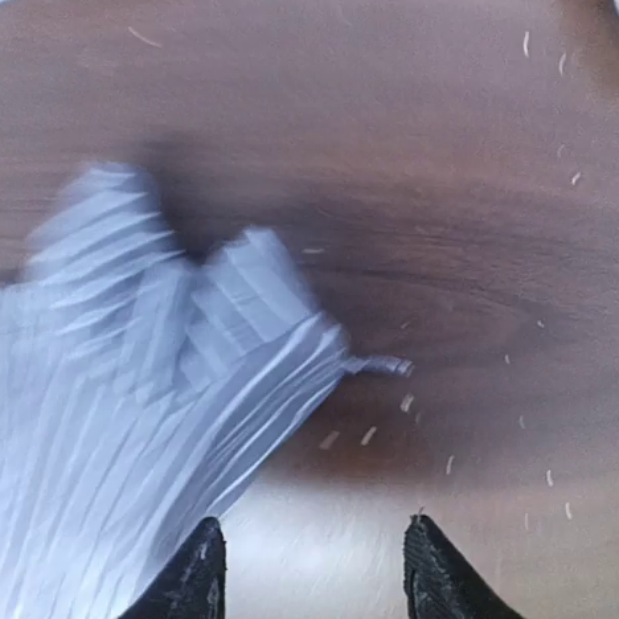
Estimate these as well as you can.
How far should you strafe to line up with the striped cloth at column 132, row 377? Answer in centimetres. left by 6.4 cm
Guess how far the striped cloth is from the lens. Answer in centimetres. about 15.0 cm
